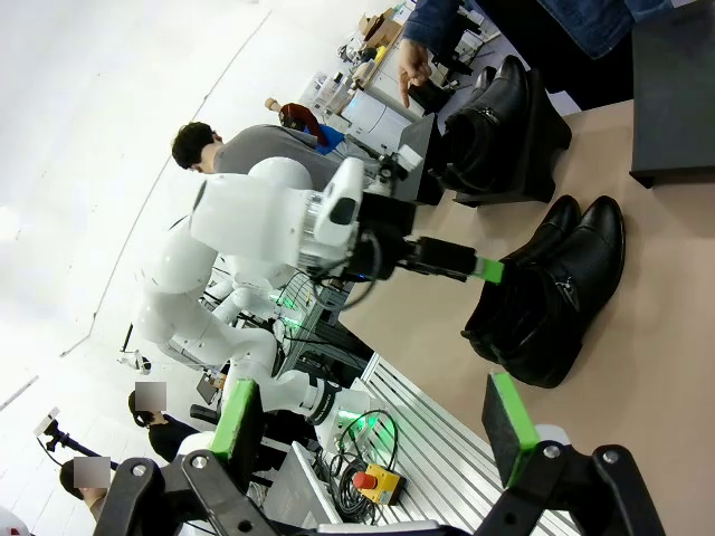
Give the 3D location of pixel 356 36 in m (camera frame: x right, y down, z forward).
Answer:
(-0.012, -2.161, 3.209)

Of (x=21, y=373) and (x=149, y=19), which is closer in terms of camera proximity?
(x=21, y=373)

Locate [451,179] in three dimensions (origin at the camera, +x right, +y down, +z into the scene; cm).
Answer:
(17.5, -18.1, 73.0)

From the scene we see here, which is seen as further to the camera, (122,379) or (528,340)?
(122,379)

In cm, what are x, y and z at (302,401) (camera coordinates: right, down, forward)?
(-14.5, 32.4, 100.4)

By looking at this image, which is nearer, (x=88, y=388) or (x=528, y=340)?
(x=528, y=340)

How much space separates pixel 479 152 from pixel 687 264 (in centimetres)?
37.3

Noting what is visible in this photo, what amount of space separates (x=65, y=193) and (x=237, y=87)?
1729 mm

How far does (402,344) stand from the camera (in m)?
0.825

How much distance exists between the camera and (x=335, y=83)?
10.631 ft

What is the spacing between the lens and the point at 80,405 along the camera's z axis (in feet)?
8.023

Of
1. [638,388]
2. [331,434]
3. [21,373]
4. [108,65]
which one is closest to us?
[638,388]

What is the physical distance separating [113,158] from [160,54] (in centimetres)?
96.1

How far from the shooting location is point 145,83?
9.095ft

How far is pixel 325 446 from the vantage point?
101.1 centimetres

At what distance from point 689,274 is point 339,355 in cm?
194.7

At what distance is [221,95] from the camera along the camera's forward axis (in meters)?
3.017

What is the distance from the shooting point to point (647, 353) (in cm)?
35.2

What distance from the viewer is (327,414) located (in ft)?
3.371

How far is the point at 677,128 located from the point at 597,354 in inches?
11.26

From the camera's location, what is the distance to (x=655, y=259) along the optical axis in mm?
389

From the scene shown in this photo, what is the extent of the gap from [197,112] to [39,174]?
1.514m

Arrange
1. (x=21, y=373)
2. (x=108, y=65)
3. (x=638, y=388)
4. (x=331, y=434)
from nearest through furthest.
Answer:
(x=638, y=388), (x=331, y=434), (x=21, y=373), (x=108, y=65)
